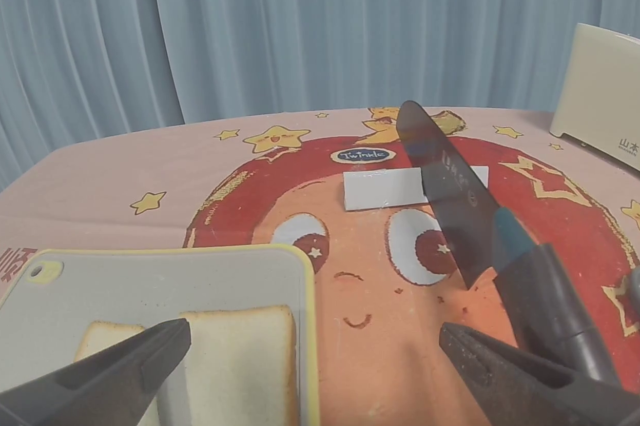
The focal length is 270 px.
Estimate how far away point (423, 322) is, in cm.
12.2
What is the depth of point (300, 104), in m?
0.89
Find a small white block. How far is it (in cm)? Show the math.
Location: (394, 187)
Edges: (383, 170), (386, 207)
Apparent size = sqrt((386 - 383)^2 + (207 - 170)^2) = 37 px
Real size ≈ 2.8 cm
Depth = focal length * real size / apparent size = 270 * 2.8 / 37 = 20.4 cm
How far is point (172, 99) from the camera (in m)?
0.85
